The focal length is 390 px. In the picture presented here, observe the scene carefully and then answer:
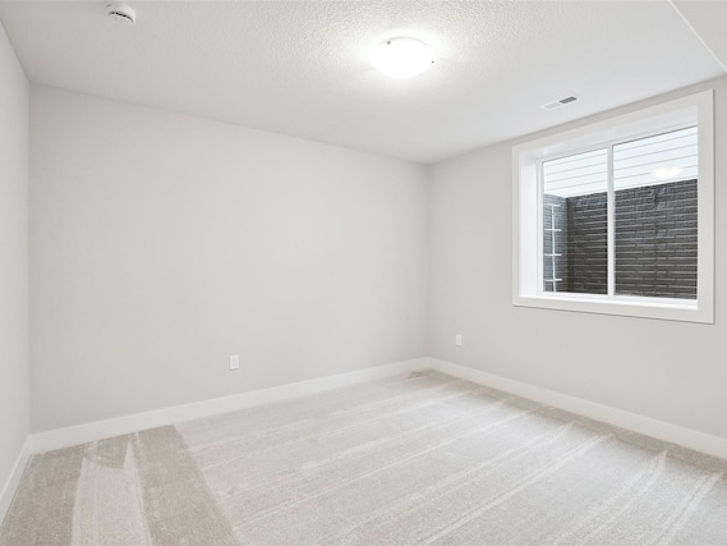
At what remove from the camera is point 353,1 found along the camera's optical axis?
6.00 feet

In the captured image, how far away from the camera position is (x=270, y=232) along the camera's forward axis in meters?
3.64

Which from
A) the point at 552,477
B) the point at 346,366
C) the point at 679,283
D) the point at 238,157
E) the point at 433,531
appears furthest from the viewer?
the point at 346,366

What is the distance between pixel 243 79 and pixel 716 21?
97.3 inches

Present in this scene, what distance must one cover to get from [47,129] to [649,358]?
452 cm

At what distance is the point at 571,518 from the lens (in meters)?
1.87

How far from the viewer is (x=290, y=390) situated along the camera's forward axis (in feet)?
12.3

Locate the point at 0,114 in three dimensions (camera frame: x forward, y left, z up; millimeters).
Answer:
(2066, 1839, 805)

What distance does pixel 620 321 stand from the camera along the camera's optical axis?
2956 mm

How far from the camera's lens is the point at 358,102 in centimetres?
296

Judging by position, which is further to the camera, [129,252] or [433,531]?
[129,252]

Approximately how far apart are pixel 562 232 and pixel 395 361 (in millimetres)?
2248

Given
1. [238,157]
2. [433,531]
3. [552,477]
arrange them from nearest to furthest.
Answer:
[433,531] < [552,477] < [238,157]

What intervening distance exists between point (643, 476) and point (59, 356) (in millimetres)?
3818

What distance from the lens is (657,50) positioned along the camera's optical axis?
213 cm

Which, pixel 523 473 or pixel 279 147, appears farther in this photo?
pixel 279 147

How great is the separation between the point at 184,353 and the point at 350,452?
1.60 m

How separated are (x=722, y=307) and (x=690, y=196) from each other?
2.83 ft

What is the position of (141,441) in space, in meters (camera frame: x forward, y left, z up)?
(2.83, 1.56, -1.19)

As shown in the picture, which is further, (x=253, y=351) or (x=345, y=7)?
(x=253, y=351)

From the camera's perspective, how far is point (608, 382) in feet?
9.90

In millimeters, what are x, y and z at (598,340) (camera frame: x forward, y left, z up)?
(3094, -1908, -549)

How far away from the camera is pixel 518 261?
3698mm
